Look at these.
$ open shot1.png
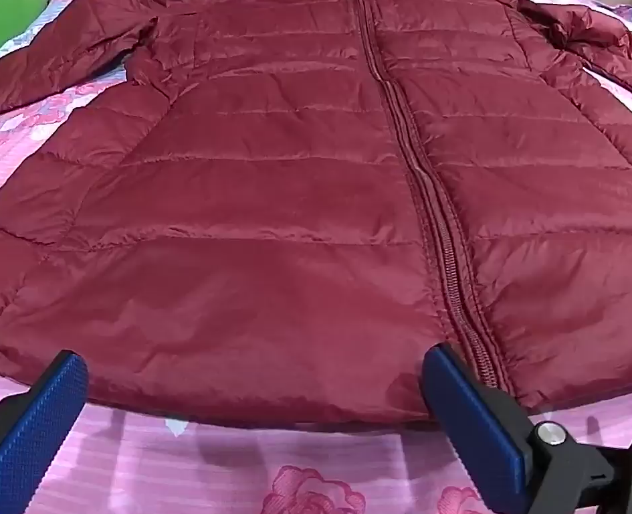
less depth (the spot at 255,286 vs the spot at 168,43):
the spot at 255,286
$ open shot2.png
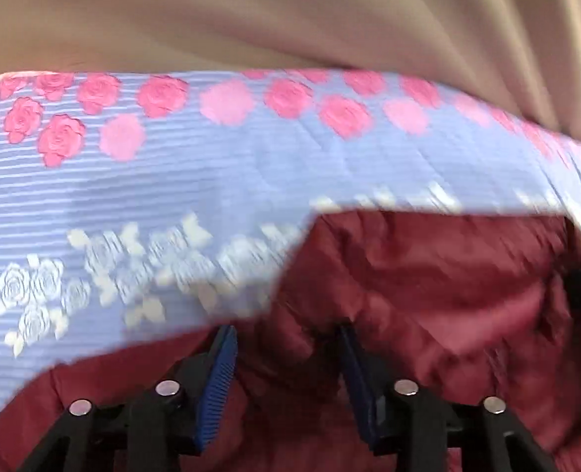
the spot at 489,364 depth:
102 mm
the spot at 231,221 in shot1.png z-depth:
200 mm
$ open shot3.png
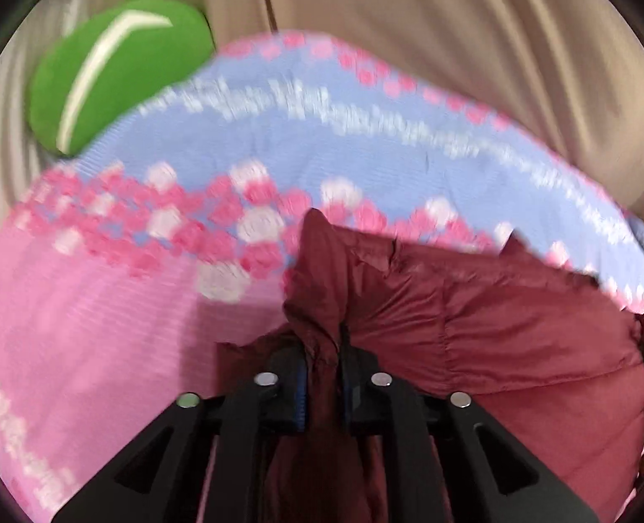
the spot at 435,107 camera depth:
304 mm
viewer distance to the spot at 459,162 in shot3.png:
256 mm
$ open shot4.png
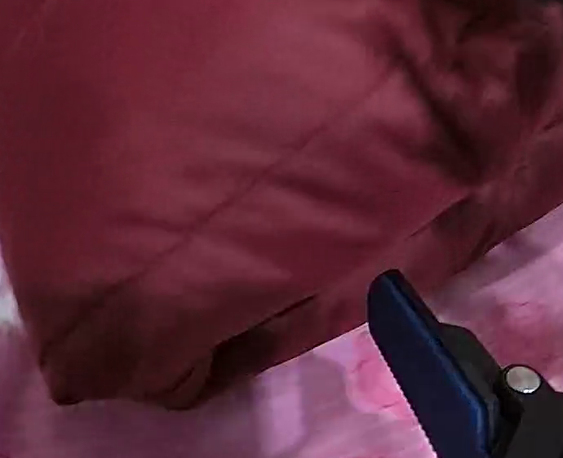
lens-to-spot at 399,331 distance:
105 mm
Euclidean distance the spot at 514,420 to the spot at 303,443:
93 mm
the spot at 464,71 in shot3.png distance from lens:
276 mm
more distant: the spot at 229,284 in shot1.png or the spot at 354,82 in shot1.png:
the spot at 354,82 in shot1.png
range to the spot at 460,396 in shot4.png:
79 mm
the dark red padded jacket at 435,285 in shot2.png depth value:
116 mm
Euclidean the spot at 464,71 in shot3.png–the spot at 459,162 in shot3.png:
196 mm
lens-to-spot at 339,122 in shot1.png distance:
275 mm
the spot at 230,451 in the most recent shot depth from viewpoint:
147 mm
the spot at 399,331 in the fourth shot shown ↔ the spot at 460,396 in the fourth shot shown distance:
27 mm
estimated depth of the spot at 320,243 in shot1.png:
187 mm
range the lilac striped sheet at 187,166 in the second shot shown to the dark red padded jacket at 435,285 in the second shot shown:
135 mm
